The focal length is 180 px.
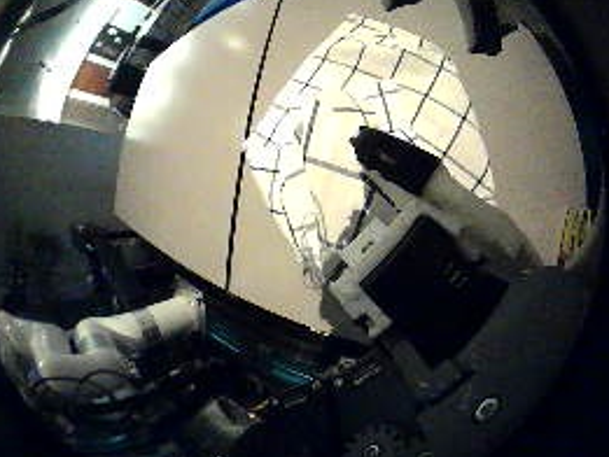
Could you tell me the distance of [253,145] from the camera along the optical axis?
25.1 centimetres

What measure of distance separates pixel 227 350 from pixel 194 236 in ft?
1.040

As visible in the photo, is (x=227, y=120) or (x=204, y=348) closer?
(x=227, y=120)

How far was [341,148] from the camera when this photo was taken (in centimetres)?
11.8

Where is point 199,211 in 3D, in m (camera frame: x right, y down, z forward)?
(-0.208, -0.031, 0.313)

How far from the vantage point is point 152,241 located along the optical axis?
1.316 feet

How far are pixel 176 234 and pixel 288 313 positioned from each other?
0.308m

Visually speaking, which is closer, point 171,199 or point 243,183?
point 243,183

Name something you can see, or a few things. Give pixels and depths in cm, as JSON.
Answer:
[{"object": "cloth", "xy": [390, 82], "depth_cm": 18.1}]

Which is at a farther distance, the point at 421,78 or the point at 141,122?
the point at 141,122

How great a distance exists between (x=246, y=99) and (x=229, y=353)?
592 millimetres

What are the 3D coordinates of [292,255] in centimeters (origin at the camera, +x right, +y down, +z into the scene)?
(-1.6, 4.0, 25.8)

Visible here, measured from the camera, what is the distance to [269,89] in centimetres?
24.9

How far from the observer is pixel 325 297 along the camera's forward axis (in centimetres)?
24.6

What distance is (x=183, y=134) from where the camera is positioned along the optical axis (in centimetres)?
33.3

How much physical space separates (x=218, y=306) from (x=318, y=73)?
52.2cm

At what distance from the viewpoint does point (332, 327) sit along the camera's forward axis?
0.803ft

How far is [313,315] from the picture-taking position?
253 mm
